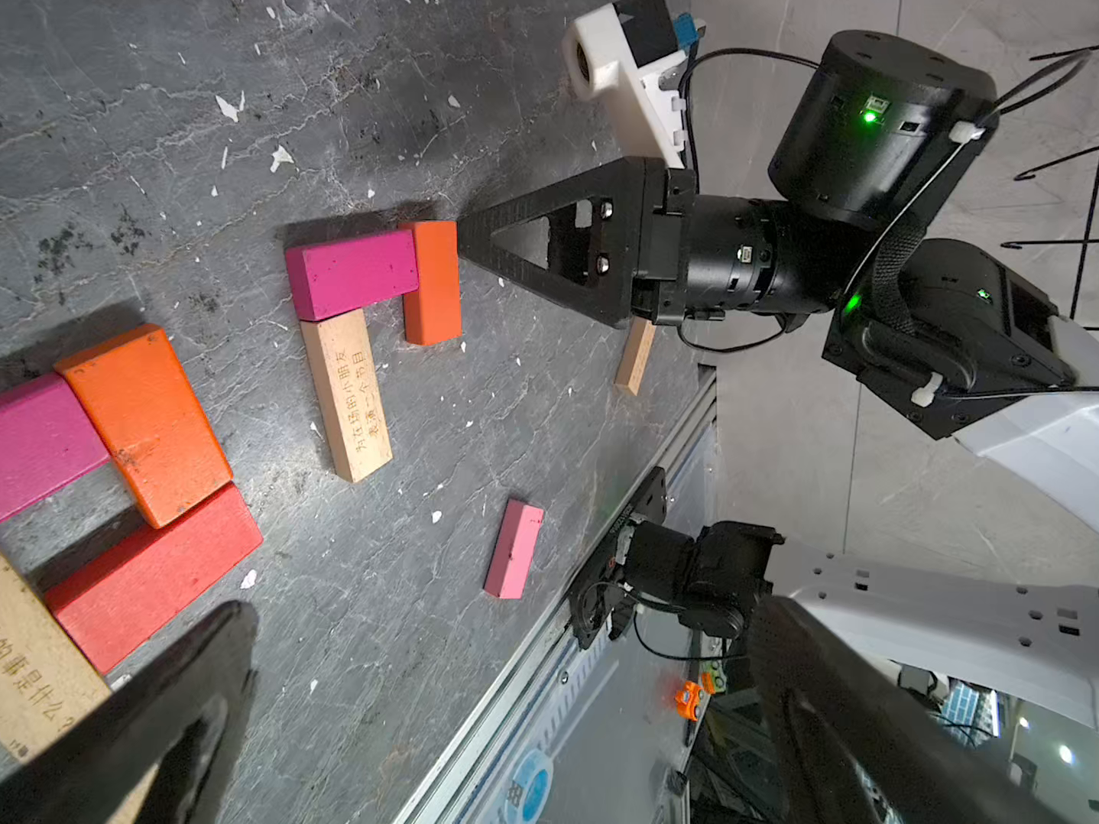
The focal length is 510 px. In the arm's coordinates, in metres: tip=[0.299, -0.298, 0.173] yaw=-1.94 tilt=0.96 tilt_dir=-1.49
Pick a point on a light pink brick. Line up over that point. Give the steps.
Light pink brick: at (520, 526)
Where the gripper would land: (193, 474)
Offset right in the image ≈ 0.202 m
Offset up in the image ≈ -0.090 m
Image right, in the arm's axes = (cos(yaw), sin(yaw)) = (cos(-1.94), sin(-1.94)) = (-0.361, -0.933)
Image up, in the arm's axes = (-sin(yaw), cos(yaw)) = (0.933, -0.361)
Move = offset right * image right + offset up * image up = 0.202 * (-0.361, -0.933) + (-0.090) * (0.933, -0.361) = (-0.157, -0.156) m
Target = tip + move = (0.299, -0.298) + (-0.157, -0.156) = (0.142, -0.454) m
Distance to move = sqrt((-0.157)^2 + (-0.156)^2) = 0.221 m
Lined up before moving (within 0.02 m)? 0.221 >= 0.02, so no
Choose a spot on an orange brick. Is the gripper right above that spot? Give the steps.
Orange brick: at (128, 379)
Where the gripper would land: (193, 474)
Offset right in the image ≈ -0.018 m
Offset up in the image ≈ 0.035 m
Image right, in the arm's axes = (cos(yaw), sin(yaw)) = (cos(-1.94), sin(-1.94)) = (-0.361, -0.933)
Image up, in the arm's axes = (-sin(yaw), cos(yaw)) = (0.933, -0.361)
Move = offset right * image right + offset up * image up = -0.018 * (-0.361, -0.933) + 0.035 * (0.933, -0.361) = (0.039, 0.004) m
Target = tip + move = (0.299, -0.298) + (0.039, 0.004) = (0.338, -0.294) m
Distance to move = sqrt(0.039^2 + 0.004^2) = 0.039 m
Lined up (within 0.02 m)? 0.039 >= 0.02, so no
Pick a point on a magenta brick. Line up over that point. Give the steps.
Magenta brick: at (352, 274)
Where the gripper would land: (193, 474)
Offset right in the image ≈ 0.066 m
Offset up in the image ≈ 0.067 m
Image right, in the arm's axes = (cos(yaw), sin(yaw)) = (cos(-1.94), sin(-1.94)) = (-0.361, -0.933)
Image up, in the arm's axes = (-sin(yaw), cos(yaw)) = (0.933, -0.361)
Move = offset right * image right + offset up * image up = 0.066 * (-0.361, -0.933) + 0.067 * (0.933, -0.361) = (0.039, -0.086) m
Target = tip + move = (0.299, -0.298) + (0.039, -0.086) = (0.338, -0.384) m
Distance to move = sqrt(0.039^2 + (-0.086)^2) = 0.094 m
Lined up before moving (within 0.02 m)? 0.094 >= 0.02, so no
